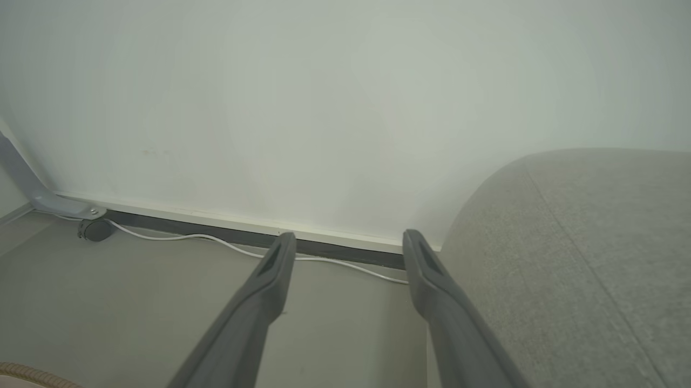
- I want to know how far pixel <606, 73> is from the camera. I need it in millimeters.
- 307 millimeters
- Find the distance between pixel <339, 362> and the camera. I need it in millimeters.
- 416 millimeters
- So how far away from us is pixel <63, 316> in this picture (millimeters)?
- 464 millimeters
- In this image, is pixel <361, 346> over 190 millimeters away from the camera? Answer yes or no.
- yes
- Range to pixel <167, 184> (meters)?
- 0.578 meters
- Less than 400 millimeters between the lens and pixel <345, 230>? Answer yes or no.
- no
